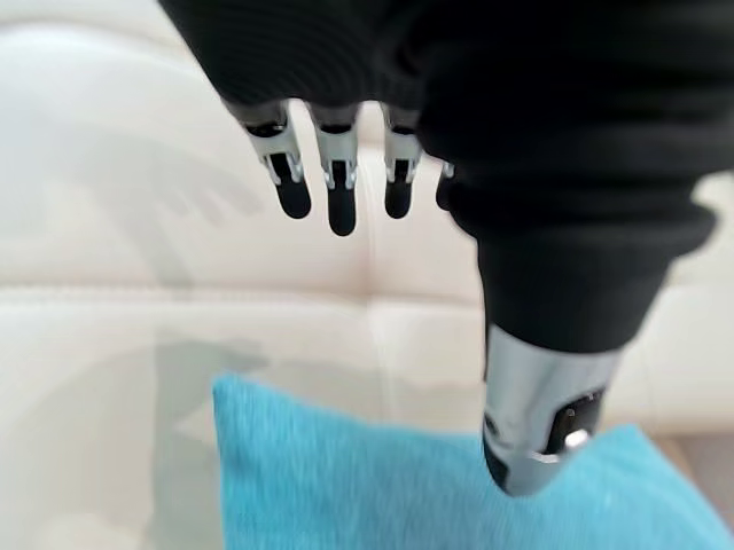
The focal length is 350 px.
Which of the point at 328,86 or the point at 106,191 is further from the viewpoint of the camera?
the point at 106,191

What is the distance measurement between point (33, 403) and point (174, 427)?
0.064 meters

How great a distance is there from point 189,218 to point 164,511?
0.171 metres

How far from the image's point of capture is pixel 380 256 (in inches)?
13.44

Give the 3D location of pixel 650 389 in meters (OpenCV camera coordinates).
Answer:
(0.382, 0.144, 0.485)

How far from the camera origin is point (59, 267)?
0.185m

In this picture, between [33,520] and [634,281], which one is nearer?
[634,281]

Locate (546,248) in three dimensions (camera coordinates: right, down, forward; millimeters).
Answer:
(30, -7, 61)

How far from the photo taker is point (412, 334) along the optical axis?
34.9 cm

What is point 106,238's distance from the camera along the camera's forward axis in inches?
7.82

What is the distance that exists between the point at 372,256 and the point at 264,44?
273 mm

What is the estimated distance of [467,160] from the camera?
0.205ft

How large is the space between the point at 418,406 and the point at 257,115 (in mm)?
290

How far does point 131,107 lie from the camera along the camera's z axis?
220mm

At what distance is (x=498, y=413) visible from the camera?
0.082 metres

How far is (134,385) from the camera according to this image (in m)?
0.190

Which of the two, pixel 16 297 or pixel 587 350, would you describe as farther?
pixel 16 297

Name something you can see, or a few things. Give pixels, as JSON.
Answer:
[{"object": "blue cushion", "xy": [401, 481]}]
